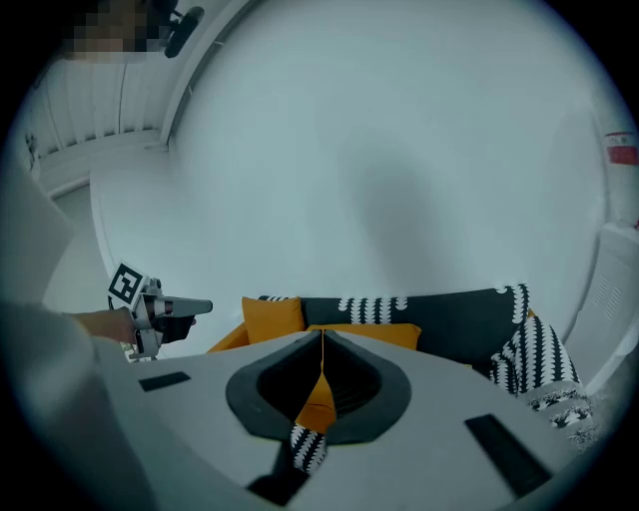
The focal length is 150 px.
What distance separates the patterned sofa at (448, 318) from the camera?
Approximately 42.9 cm
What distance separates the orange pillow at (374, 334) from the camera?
Approximately 50.4 cm
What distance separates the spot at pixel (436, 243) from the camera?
Approximately 43.5 cm
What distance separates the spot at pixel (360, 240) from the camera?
Approximately 57.2 cm
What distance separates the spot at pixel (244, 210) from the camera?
Approximately 87.0 cm
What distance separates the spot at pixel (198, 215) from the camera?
Approximately 128.5 cm
